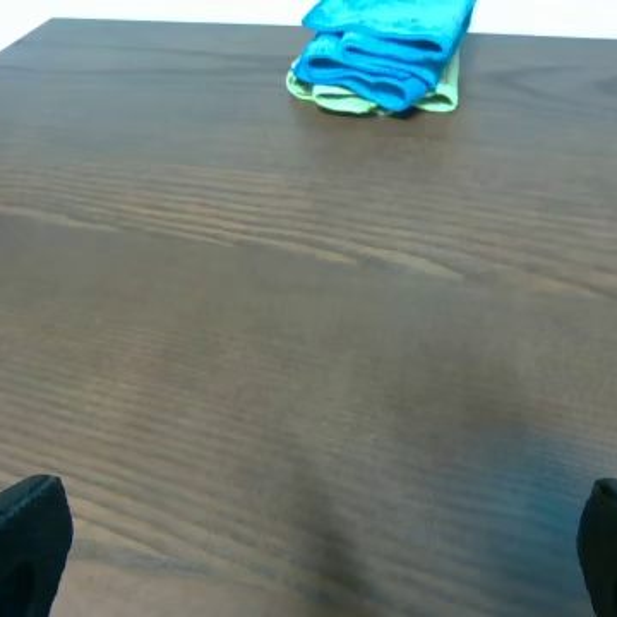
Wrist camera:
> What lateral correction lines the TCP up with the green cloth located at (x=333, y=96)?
10 mm right
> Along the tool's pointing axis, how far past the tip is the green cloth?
395 mm
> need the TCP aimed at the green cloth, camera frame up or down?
up
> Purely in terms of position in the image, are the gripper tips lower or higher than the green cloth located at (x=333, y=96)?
lower
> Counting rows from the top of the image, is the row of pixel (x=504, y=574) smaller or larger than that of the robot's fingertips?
larger
